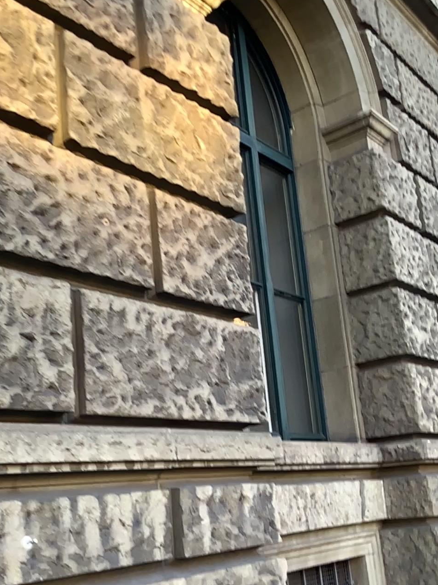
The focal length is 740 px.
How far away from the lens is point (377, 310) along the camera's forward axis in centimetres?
493

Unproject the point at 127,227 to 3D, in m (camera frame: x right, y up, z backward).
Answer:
(-0.35, 0.25, -2.86)

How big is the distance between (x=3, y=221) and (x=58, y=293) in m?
0.30

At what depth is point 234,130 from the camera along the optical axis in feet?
12.1

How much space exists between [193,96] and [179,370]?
52.4 inches

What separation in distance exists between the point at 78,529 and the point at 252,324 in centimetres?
135

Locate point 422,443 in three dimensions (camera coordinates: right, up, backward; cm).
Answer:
(133, -99, -479)

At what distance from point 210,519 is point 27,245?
1.26 meters

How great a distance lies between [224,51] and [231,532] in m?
2.33

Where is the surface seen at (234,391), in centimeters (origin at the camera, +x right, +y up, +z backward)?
(7, -42, -316)

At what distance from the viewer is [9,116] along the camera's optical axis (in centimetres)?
251

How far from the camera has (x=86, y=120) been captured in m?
2.82

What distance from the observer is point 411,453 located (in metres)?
4.68

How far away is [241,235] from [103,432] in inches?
55.1

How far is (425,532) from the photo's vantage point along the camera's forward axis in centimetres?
456

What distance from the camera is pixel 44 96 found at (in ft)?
8.76

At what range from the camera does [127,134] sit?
3.00m

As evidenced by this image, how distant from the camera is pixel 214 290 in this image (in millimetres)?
3231
